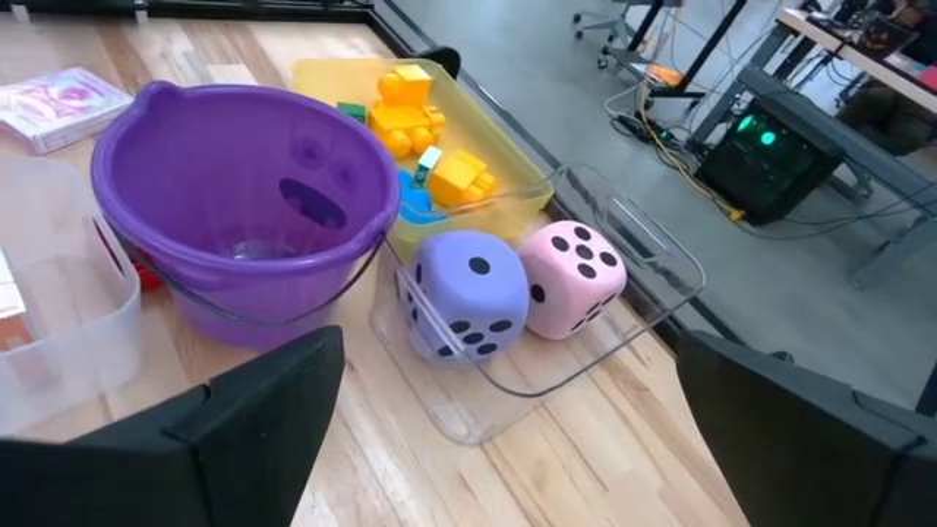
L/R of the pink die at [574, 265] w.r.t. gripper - Right
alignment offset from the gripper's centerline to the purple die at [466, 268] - Left: 0.013 m / down: 0.070 m
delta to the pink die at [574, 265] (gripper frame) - Right: 0.077 m / down: 0.084 m / forward: 0.276 m
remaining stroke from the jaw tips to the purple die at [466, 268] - 0.233 m
